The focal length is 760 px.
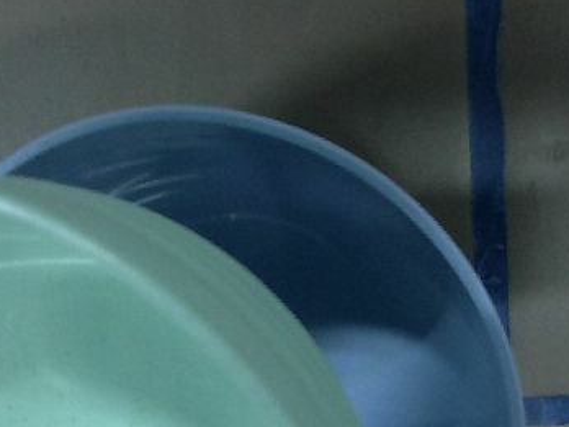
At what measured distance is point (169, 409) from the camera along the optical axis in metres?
0.20

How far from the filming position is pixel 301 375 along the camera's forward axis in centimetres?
15.4

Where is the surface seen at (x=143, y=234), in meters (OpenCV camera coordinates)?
(-0.030, 0.005, 0.160)

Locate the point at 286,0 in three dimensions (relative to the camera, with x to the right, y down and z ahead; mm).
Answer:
(1, -62, 225)

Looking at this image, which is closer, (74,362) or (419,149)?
(74,362)

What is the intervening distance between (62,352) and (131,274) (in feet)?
0.20

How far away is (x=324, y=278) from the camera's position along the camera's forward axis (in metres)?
0.23

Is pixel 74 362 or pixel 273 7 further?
pixel 273 7

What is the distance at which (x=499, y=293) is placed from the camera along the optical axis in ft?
0.74

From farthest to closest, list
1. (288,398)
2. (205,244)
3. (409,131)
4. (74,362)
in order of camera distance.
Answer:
(409,131)
(74,362)
(205,244)
(288,398)

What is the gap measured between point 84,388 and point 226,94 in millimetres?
95

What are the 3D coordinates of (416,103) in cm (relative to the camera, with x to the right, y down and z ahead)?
(3.9, -3.2, 22.2)

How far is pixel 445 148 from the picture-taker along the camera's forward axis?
223mm

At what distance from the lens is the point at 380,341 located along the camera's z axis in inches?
8.80

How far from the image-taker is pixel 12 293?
18.9cm

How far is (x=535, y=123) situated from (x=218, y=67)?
9.5cm

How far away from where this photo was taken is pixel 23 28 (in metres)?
0.24

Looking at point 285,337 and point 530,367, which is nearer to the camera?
point 285,337

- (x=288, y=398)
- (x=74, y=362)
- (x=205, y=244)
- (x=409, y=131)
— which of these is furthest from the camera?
(x=409, y=131)

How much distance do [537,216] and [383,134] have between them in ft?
0.17

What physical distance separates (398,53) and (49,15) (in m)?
0.11

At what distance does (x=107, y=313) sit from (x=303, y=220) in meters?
0.06

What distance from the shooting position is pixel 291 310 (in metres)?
0.23
